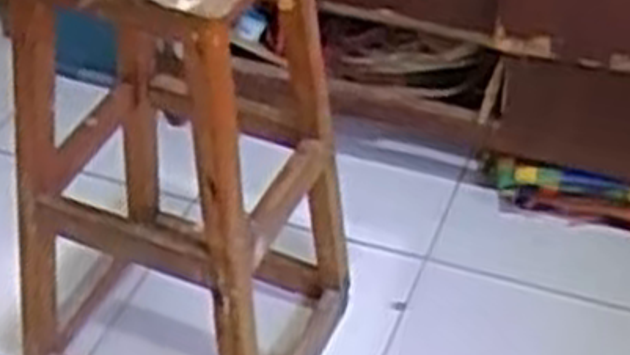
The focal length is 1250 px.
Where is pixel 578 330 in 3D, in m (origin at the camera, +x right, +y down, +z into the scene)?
(0.370, 0.215, 1.741)

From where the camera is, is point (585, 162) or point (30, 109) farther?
point (585, 162)

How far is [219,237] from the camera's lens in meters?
1.41

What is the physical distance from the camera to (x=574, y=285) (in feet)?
5.90

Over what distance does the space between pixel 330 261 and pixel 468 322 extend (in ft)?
0.73

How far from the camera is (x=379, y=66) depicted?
1.89m

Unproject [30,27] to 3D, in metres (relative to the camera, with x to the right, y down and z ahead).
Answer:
(-0.308, -0.163, 1.364)

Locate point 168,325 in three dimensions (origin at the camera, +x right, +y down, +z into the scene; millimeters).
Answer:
(-201, 204, 1745)

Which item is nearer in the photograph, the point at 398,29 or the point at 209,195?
the point at 209,195

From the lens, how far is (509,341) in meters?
1.73

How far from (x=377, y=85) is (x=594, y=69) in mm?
374

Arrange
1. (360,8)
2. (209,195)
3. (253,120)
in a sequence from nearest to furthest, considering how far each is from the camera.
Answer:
(209,195)
(253,120)
(360,8)

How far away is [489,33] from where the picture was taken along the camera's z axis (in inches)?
66.25

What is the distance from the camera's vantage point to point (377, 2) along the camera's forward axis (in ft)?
5.70

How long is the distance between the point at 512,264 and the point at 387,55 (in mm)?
362

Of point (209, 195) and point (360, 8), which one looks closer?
point (209, 195)

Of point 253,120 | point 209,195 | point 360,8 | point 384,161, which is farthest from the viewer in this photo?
point 384,161

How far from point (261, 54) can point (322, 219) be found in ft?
1.12

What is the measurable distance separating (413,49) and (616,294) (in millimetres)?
459

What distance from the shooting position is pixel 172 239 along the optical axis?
4.669 ft

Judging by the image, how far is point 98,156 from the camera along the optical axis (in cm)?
174.6

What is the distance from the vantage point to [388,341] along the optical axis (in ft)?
5.74

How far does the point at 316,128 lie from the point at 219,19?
320 mm
